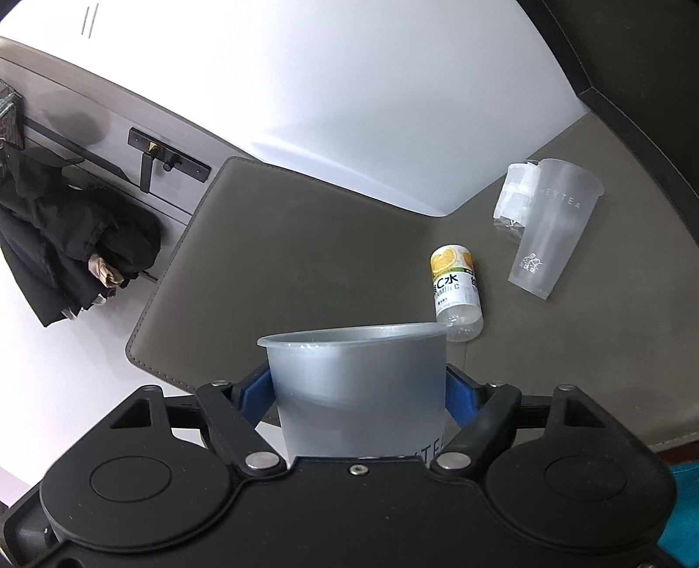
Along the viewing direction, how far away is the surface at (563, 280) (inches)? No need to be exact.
12 inches

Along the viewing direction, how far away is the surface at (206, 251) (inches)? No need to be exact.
16 inches

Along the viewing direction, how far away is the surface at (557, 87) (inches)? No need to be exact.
13 inches

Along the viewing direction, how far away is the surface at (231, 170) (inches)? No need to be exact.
18 inches

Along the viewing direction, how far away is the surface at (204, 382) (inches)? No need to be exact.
13 inches

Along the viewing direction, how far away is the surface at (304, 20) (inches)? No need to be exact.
12 inches

